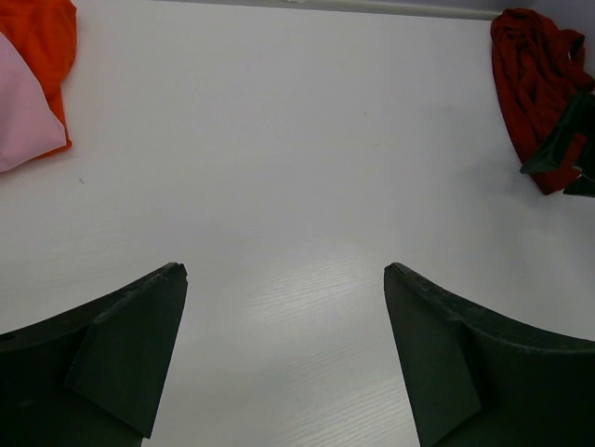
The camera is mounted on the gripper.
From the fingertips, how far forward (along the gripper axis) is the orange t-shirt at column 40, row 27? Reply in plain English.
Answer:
Looking down the gripper's axis, the fingertips are behind the orange t-shirt at column 40, row 27 by 0.314 m.
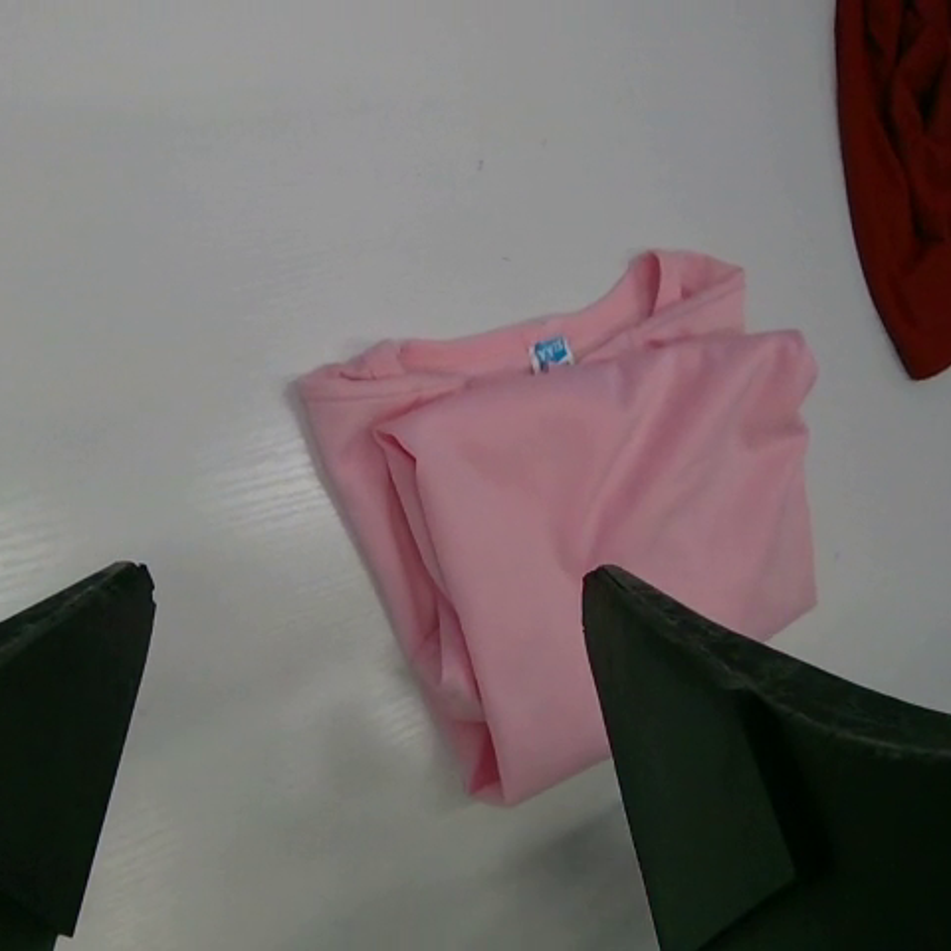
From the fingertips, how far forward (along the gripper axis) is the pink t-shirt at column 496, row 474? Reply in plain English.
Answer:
Looking down the gripper's axis, the fingertips are behind the pink t-shirt at column 496, row 474 by 0.144 m.
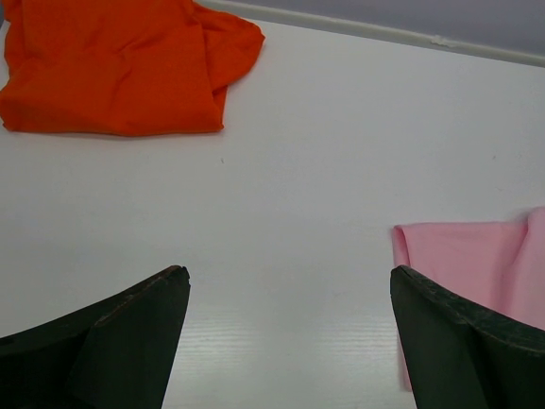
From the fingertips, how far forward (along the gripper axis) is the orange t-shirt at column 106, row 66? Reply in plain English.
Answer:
Looking down the gripper's axis, the fingertips are behind the orange t-shirt at column 106, row 66 by 0.327 m.
